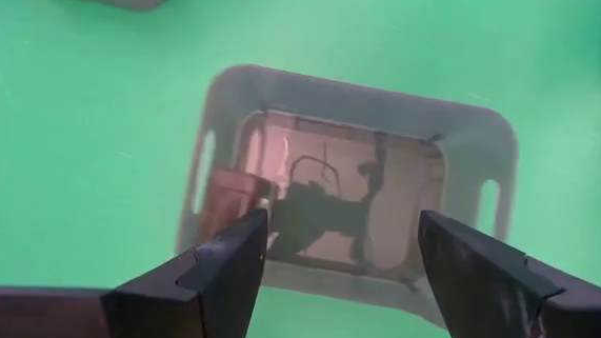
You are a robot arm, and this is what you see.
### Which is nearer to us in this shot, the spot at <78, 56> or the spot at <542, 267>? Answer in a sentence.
Out of the spot at <78, 56> and the spot at <542, 267>, closest to the camera is the spot at <542, 267>.

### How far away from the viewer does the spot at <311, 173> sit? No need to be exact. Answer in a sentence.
From the viewpoint of this photo, the spot at <311, 173> is 29 centimeters away.

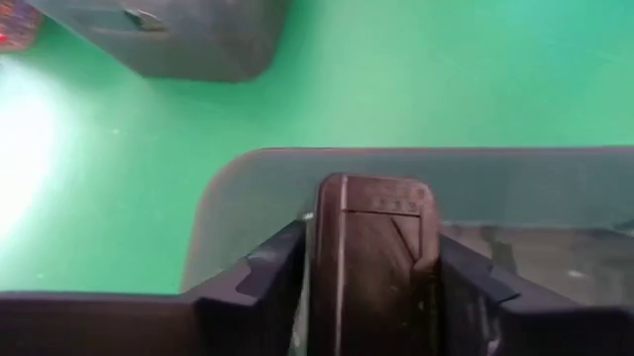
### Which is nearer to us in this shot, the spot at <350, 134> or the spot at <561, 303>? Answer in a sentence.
Out of the spot at <350, 134> and the spot at <561, 303>, closest to the camera is the spot at <561, 303>.

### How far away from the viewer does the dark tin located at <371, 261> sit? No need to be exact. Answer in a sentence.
From the viewpoint of this photo, the dark tin located at <371, 261> is 8 centimeters away.

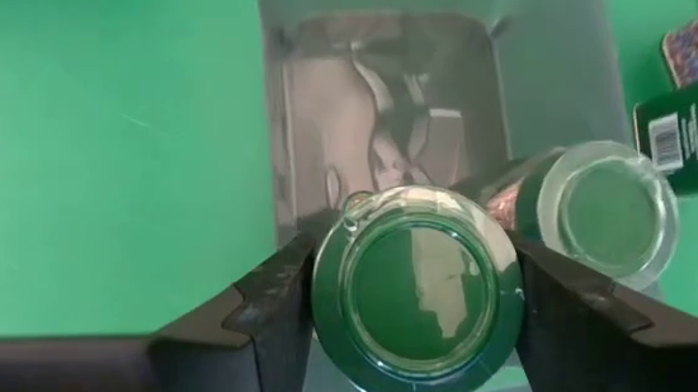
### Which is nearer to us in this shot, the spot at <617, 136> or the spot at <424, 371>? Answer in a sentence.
Out of the spot at <617, 136> and the spot at <424, 371>, closest to the camera is the spot at <424, 371>.

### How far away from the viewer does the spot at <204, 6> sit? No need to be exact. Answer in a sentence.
From the viewpoint of this photo, the spot at <204, 6> is 22 centimeters away.

